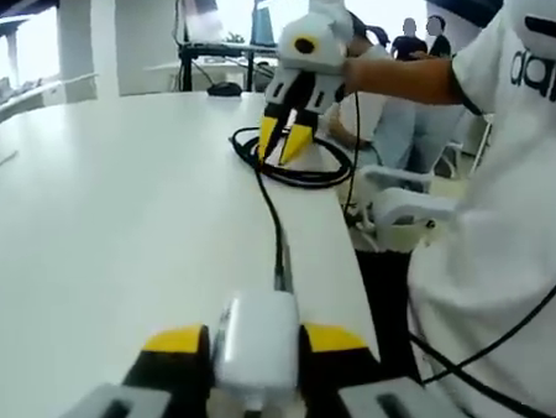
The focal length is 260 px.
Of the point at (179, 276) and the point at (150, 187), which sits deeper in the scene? the point at (150, 187)
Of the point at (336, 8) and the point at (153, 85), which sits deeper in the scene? the point at (153, 85)
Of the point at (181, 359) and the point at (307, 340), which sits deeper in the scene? the point at (307, 340)
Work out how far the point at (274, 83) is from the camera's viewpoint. 28.8 centimetres
